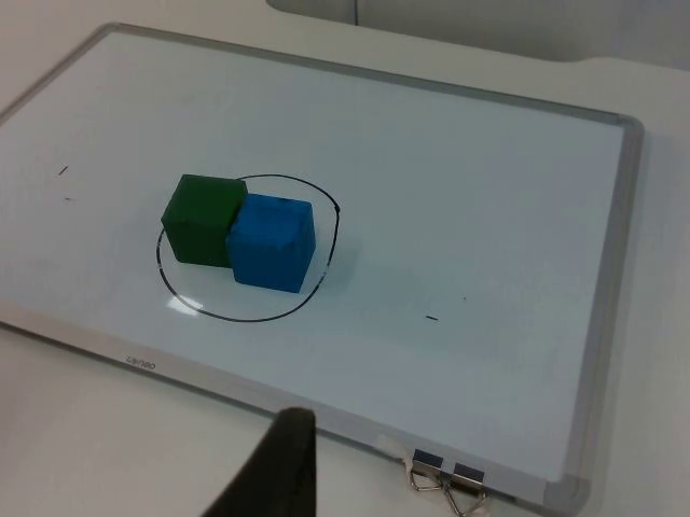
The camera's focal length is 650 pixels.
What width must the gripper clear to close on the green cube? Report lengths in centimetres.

I'd estimate 5.2 cm.

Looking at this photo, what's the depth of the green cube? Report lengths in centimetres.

Looks like 46.9 cm.

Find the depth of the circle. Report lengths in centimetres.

It's roughly 47.4 cm from the lens.

